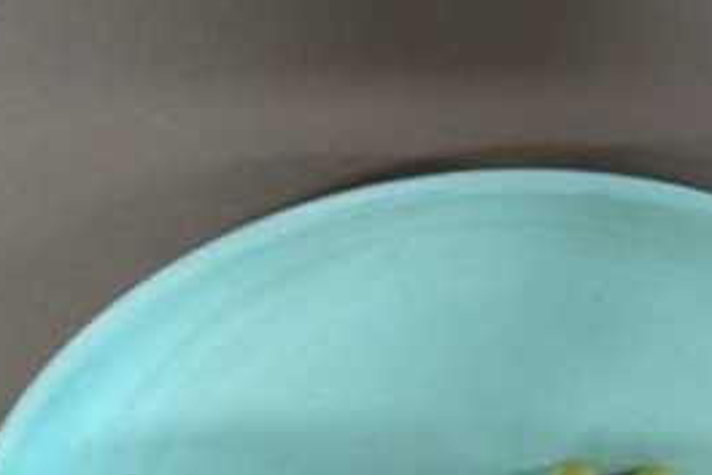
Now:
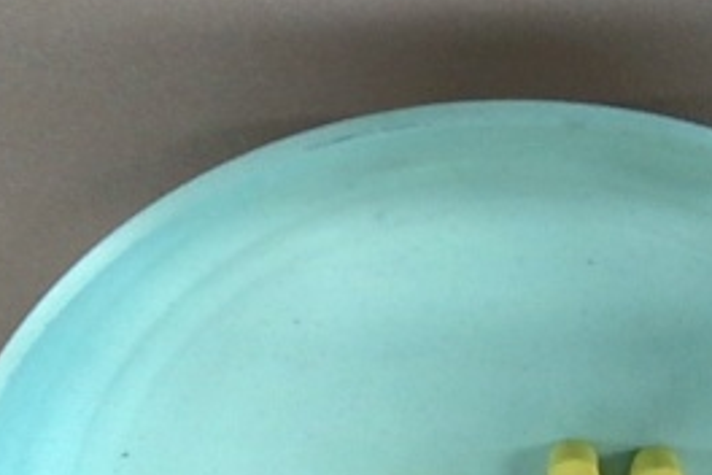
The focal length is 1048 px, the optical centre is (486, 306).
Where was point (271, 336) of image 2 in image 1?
[280, 365]
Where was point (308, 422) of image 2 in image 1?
[316, 445]
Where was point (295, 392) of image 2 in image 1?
[303, 418]
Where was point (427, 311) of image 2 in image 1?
[434, 343]
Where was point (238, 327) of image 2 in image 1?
[248, 358]
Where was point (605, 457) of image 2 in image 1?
out of view
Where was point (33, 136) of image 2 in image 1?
[36, 168]
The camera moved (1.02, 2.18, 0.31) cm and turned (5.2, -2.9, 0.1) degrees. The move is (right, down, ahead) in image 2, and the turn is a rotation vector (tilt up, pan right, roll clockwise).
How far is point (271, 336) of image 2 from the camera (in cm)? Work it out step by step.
Match in image 1: (280, 365)
Lens distortion: small
Without the rotation = (280, 365) rotated by (-5.2, 2.9, -0.1) degrees = (333, 461)
Shift in y = 461 - 336 = 125 px
Pixels from centre = 461 - 306 = 155 px
Depth = (focal length * move down - pixels from centre * move ahead) / shift = (1048 * 2.18 - 155 * 0.31) / 125 = (2284.64 - 48.05) / 125 = 2236.59 / 125 = 17.9 cm
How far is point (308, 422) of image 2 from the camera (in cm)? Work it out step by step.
Match in image 1: (316, 445)
Lens distortion: small
Without the rotation = (316, 445) rotated by (-5.2, 2.9, -0.1) degrees = (368, 542)
Shift in y = 542 - 422 = 120 px
Pixels from centre = 542 - 306 = 236 px
Depth = (focal length * move down - pixels from centre * move ahead) / shift = (1048 * 2.18 - 236 * 0.31) / 120 = (2284.64 - 73.16) / 120 = 2211.48 / 120 = 18.4 cm
